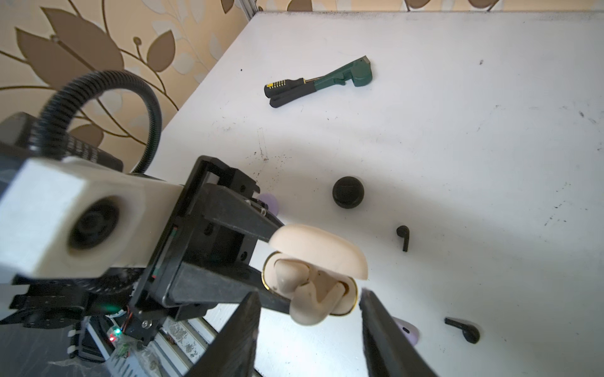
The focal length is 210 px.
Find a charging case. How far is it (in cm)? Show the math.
Position in the image: (326, 248)
Endpoints: (293, 317), (329, 233)
Span in the image = sqrt((329 - 293)^2 + (317 - 233)^2) = 91 px
Actual span: about 4.3 cm
Distance = focal length * actual span / span in the image = 210 * 4.3 / 91 = 9.9 cm
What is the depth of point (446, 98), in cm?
36.8
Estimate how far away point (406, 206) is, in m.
0.311
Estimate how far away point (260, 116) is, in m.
0.479
